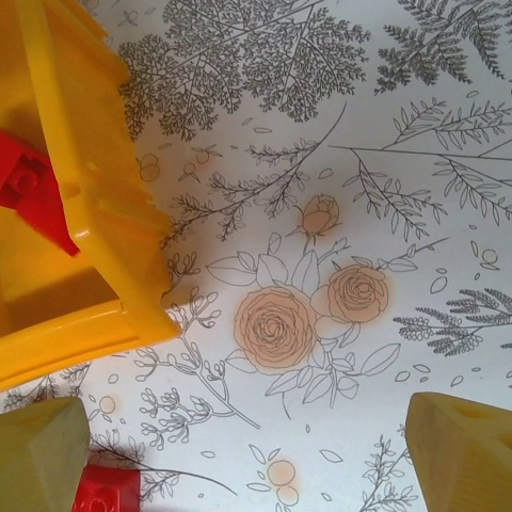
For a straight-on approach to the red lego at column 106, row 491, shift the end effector 2.5 inches left and 4.2 inches down.
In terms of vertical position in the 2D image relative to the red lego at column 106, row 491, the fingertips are further up.
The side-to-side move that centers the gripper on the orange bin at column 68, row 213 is 2.3 inches left.
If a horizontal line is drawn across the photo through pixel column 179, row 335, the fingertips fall below it.
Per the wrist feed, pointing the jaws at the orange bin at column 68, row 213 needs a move up.
